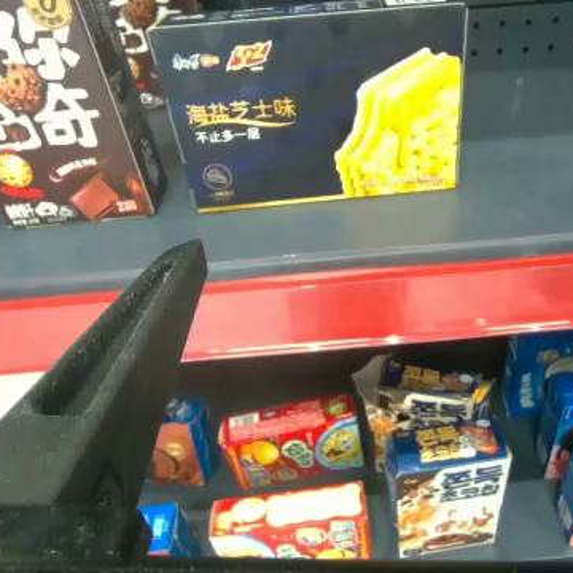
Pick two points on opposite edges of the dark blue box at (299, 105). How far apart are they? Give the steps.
Real size ≈ 15.0 cm
Endpoints: (172, 117), (462, 90)
Apparent size = √((462 - 172)² + (117 - 90)²) = 291 px
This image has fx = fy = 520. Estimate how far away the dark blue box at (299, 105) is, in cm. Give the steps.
Depth = focal length · real size / apparent size = 520 · 15.0 / 291 = 26.8 cm
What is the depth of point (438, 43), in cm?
25.5
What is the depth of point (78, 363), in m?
0.09
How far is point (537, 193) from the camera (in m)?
0.30
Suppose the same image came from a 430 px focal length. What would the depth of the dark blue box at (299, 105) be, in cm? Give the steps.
Depth = focal length · real size / apparent size = 430 · 15.0 / 291 = 22.2 cm
